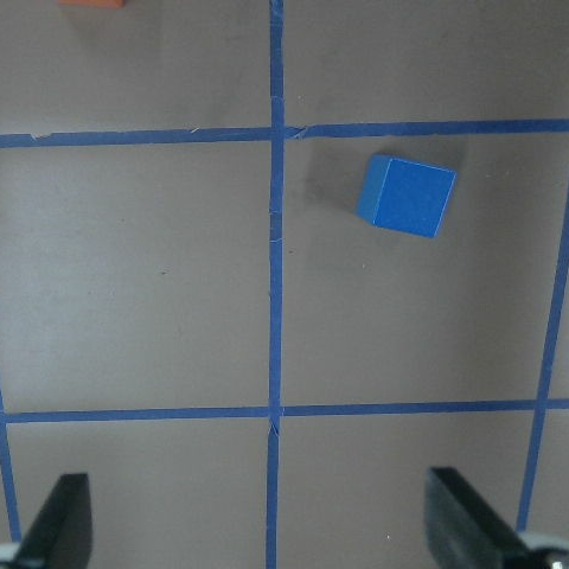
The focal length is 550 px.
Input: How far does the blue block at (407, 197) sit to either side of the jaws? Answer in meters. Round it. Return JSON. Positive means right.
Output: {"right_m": 0.12}
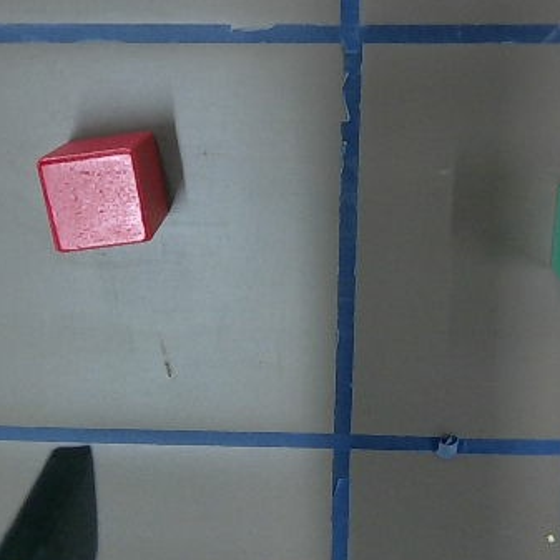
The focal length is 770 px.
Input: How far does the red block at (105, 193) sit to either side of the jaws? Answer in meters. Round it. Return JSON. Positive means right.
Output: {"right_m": -0.09}
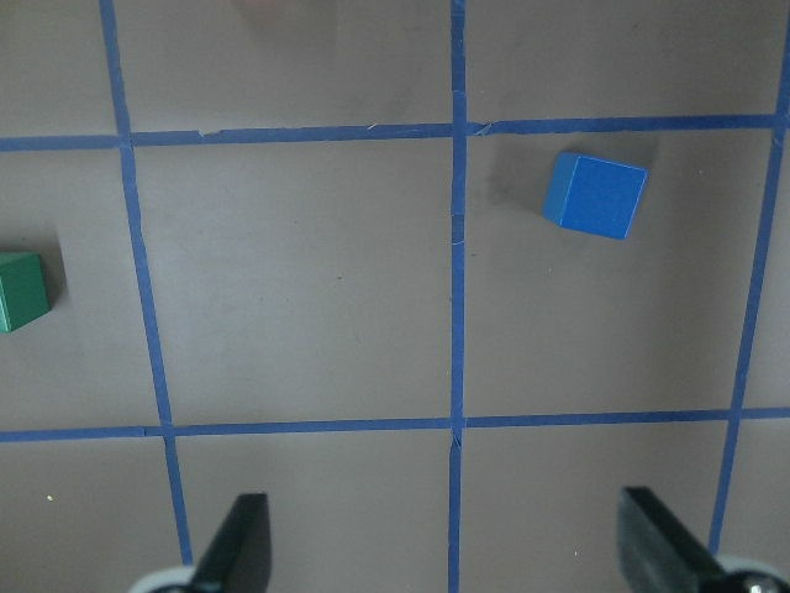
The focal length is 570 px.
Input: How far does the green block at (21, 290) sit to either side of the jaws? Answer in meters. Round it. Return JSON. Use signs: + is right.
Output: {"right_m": -0.29}
